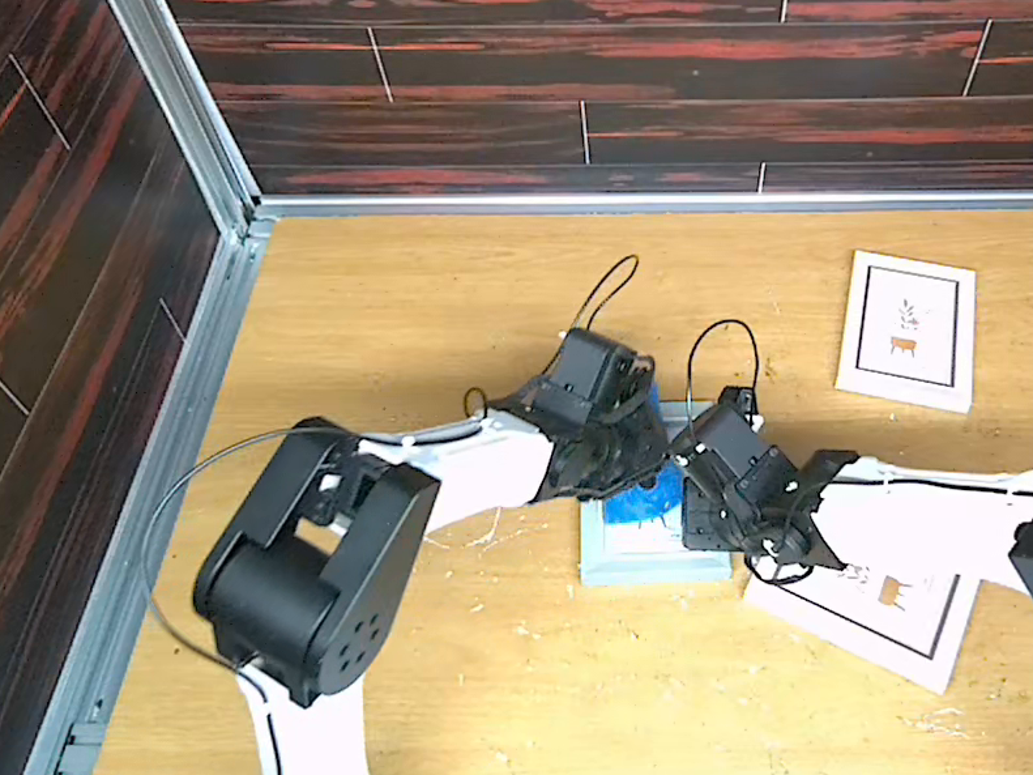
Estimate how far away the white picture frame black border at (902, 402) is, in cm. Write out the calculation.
True span ~ 14.9 cm
Edge pixels: (833, 386), (972, 417)
Span in the image = sqrt((972 - 833)**2 + (417 - 386)**2) = 142 px
Focal length ~ 960 px
Depth = focal length * true span / span in the image = 960 * 14.9 / 142 = 100.7 cm
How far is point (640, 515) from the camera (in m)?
0.929
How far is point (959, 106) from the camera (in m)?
1.141
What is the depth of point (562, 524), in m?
0.946
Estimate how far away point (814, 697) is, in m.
0.855
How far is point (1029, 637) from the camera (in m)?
0.887
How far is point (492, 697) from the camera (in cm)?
85.3
